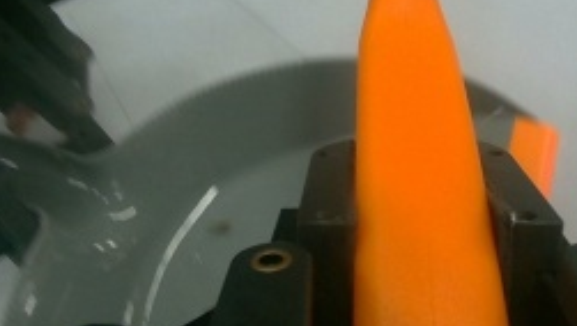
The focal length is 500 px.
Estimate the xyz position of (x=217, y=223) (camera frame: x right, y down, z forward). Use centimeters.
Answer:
(-2.8, 2.4, 20.8)

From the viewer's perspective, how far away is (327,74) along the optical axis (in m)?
0.204

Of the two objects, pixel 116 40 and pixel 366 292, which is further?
pixel 116 40

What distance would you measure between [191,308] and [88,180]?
0.204 ft

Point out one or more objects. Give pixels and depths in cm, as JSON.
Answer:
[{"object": "orange shaft", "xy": [421, 223], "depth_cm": 7.9}]

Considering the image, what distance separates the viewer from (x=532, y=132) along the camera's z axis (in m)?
0.178

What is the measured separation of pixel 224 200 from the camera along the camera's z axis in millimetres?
215

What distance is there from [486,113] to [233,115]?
0.102 meters

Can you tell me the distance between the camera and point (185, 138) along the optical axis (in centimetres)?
20.4

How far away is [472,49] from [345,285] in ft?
0.590

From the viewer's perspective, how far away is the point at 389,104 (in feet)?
0.314

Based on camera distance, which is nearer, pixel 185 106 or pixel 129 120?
pixel 185 106

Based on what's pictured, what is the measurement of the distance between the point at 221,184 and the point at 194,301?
2.00 inches

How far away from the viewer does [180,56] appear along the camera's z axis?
30.2cm

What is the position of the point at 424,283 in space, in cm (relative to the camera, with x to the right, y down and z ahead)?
(2.0, 1.8, 7.3)

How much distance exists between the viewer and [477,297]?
71 millimetres

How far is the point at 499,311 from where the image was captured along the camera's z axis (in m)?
0.070

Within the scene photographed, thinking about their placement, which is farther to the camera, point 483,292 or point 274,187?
point 274,187
